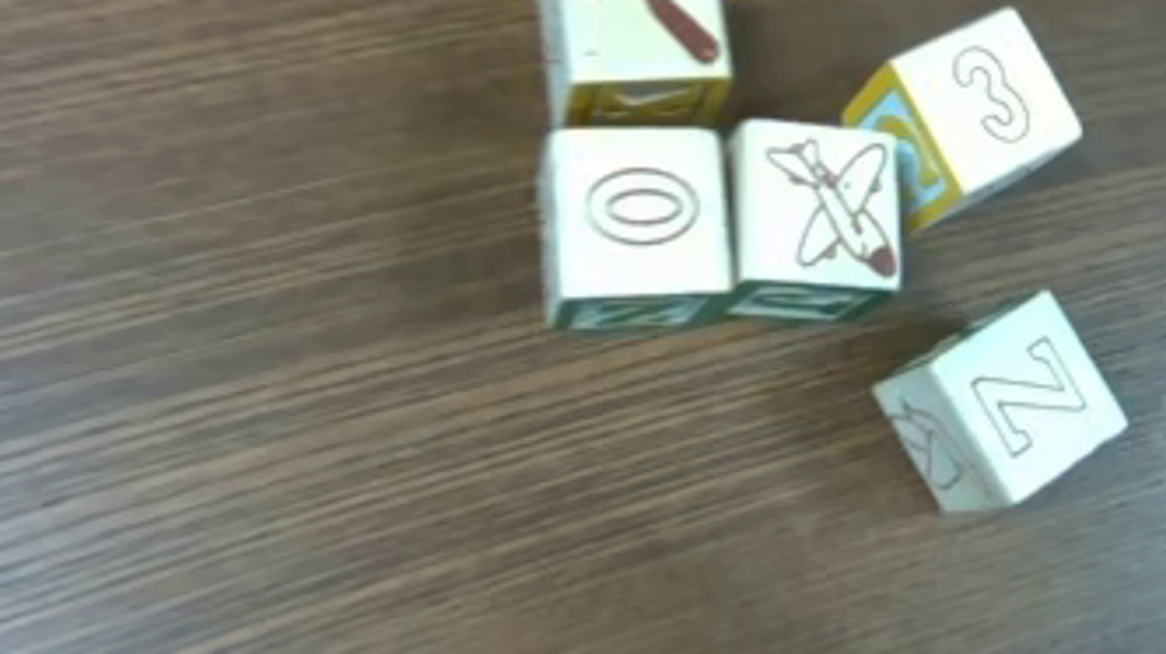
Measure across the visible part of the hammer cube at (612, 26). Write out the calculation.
Actual span ≈ 3.3 cm
Edges: (544, 26), (723, 26)
Apparent span = 723 − 544 = 179 px
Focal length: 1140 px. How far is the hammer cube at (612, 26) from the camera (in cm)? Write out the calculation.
Depth = focal length × actual span / apparent span = 1140 × 3.3 / 179 = 21.0 cm
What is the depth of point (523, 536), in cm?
21.4
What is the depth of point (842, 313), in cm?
22.9
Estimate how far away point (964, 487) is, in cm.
21.8
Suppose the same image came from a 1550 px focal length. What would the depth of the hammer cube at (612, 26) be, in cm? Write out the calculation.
Depth = focal length × actual span / apparent span = 1550 × 3.3 / 179 = 28.6 cm
